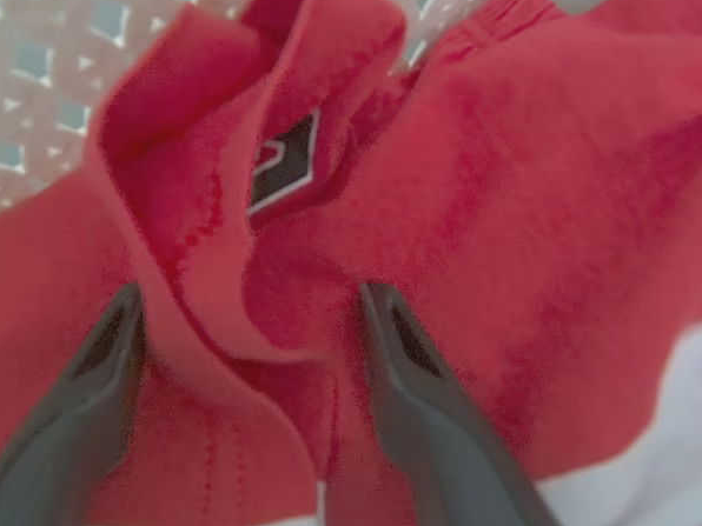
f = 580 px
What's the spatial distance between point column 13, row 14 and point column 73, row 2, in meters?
0.010
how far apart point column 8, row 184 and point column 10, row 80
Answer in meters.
0.026
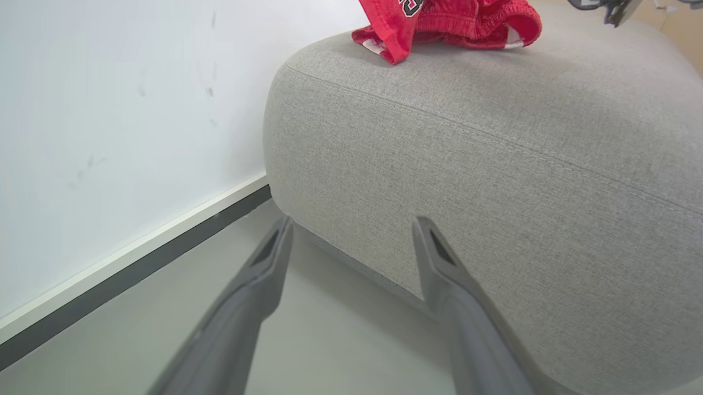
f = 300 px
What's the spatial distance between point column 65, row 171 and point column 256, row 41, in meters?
0.331
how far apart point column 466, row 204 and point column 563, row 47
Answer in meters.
0.277
